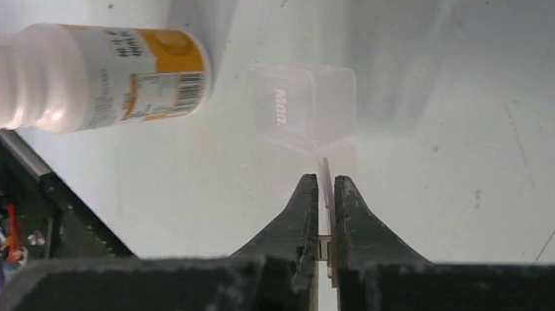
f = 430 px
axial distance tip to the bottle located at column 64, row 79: 46 millimeters
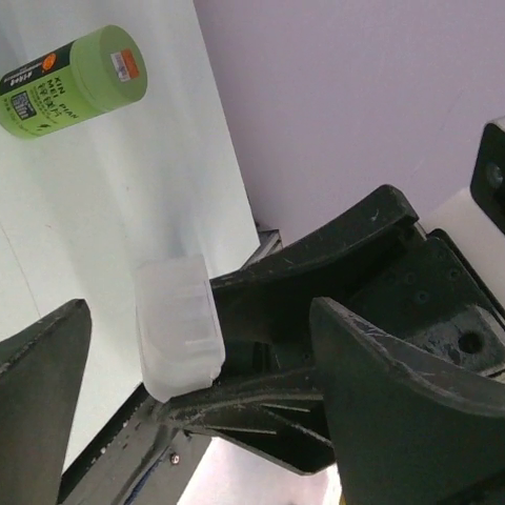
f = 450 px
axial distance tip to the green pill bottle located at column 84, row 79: 186 millimeters
